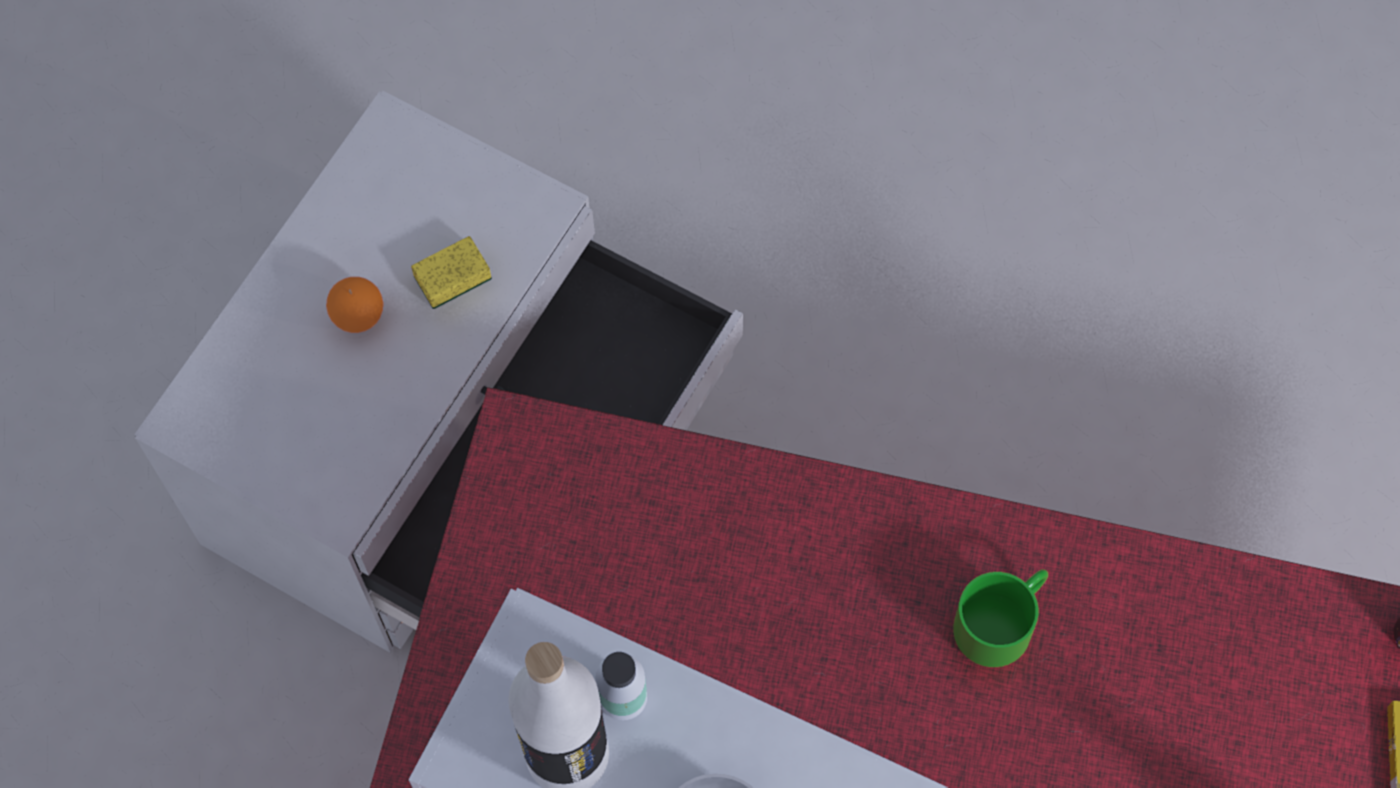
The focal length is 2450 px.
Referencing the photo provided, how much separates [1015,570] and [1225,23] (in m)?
1.313

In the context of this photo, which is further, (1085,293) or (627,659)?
(1085,293)

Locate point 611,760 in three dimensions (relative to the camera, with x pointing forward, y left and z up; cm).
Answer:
(223.0, 8.1, -33.4)

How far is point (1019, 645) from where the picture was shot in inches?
106.03

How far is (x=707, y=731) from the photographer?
2.240 metres

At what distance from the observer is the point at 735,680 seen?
2747 millimetres

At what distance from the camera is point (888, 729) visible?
2724 millimetres

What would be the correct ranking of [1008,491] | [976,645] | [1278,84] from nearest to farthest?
[976,645] < [1008,491] < [1278,84]

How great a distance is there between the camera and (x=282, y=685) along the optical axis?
3373 mm

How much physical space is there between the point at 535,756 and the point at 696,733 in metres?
0.189

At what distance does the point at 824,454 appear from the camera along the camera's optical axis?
3494 mm

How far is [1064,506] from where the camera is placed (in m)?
3.460

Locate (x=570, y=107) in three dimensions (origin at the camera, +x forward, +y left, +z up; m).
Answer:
(3.717, 0.196, 0.435)

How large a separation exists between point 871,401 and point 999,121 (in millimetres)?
500

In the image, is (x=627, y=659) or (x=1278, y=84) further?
(x=1278, y=84)

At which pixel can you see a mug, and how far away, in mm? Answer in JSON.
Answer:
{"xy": [997, 617], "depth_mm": 2768}

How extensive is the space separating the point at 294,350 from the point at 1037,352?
1094 millimetres

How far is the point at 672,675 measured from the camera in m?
2.261
